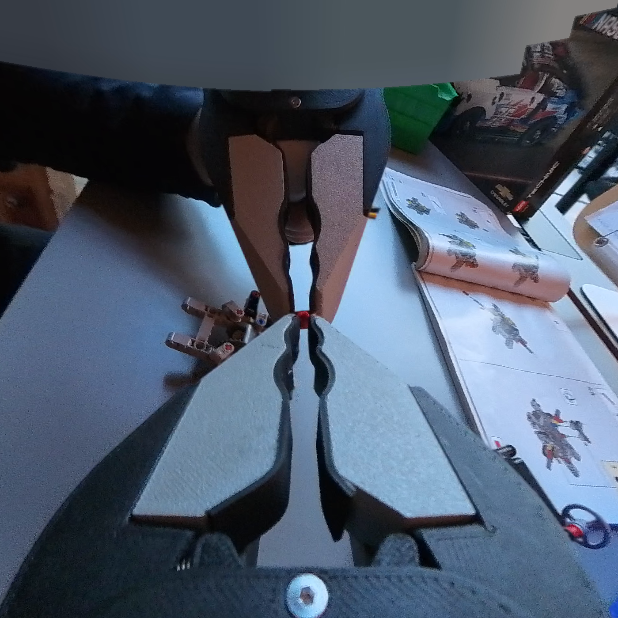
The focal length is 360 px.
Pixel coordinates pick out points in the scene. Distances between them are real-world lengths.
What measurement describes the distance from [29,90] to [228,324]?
0.751ft

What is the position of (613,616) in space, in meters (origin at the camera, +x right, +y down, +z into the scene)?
(0.176, 0.178, 0.185)

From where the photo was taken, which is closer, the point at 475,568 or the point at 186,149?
the point at 475,568

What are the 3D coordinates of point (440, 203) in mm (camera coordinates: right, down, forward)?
(199, -154, 567)

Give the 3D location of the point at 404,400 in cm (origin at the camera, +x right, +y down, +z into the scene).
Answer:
(2.4, 2.4, 8.9)

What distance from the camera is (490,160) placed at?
2.171 ft

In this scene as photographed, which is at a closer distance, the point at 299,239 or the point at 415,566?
the point at 415,566

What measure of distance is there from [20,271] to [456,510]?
45.4cm

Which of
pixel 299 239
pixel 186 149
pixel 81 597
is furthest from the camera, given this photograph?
pixel 186 149

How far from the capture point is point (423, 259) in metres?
0.39

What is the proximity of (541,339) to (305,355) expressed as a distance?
10.81 inches

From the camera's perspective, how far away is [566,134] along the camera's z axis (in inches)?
21.78

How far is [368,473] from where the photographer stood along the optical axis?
0.224ft

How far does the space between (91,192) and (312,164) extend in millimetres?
246

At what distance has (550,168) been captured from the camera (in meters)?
0.58

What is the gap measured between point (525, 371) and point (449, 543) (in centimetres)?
33.3

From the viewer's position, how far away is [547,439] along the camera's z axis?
0.921 ft

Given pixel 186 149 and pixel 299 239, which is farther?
pixel 186 149

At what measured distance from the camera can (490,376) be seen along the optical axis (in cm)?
31.4

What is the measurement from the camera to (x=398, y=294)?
36.7 centimetres

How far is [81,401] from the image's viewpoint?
0.636 feet

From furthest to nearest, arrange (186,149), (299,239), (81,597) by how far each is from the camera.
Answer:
(186,149) → (299,239) → (81,597)
